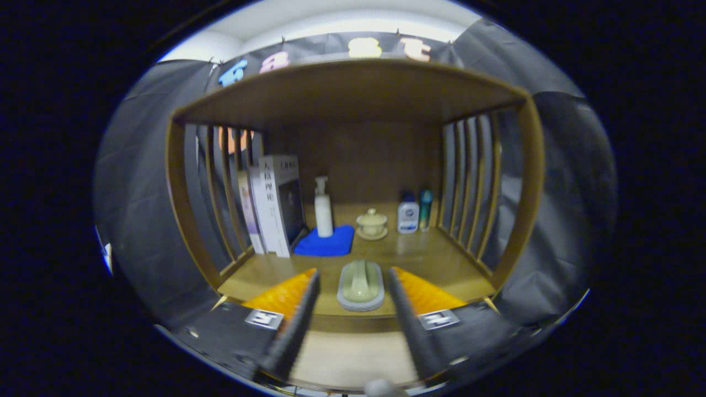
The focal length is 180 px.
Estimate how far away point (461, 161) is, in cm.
37.3
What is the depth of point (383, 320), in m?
0.204
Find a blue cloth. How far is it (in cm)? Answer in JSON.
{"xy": [326, 242], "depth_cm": 43.3}
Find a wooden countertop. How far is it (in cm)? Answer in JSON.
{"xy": [436, 264], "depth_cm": 33.6}
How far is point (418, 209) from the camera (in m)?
0.493
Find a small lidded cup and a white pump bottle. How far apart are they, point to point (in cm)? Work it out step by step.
Small lidded cup: at (372, 223), depth ~ 45.7 cm
White pump bottle: at (323, 207), depth ~ 48.1 cm
Offset in the image plane ~ 13.9 cm
Depth offset = 48.1 - 45.7 = 2.4 cm
Distance = sqrt(offset in the image plane**2 + depth offset**2) = sqrt(13.9**2 + 2.4**2) = 14.1 cm
